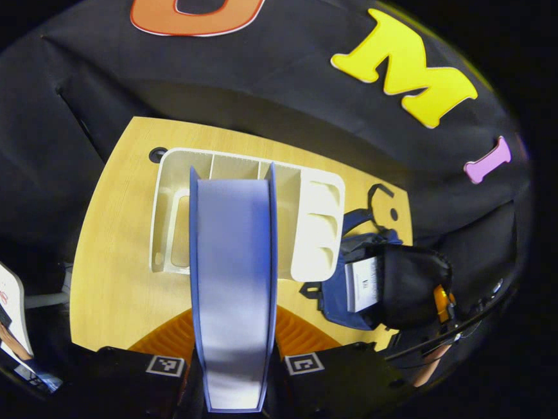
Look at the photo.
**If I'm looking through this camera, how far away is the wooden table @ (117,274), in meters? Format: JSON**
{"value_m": 0.327}

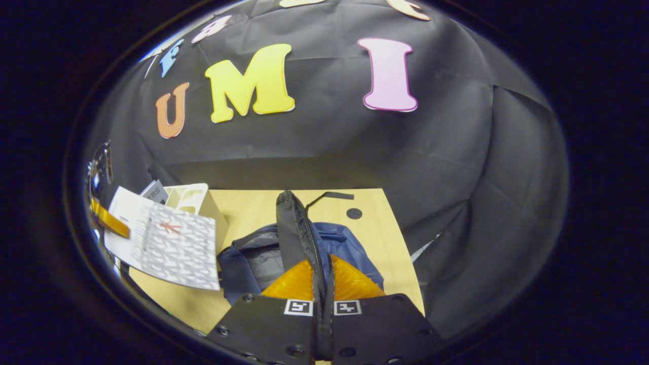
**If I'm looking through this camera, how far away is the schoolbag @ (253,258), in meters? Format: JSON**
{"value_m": 0.406}

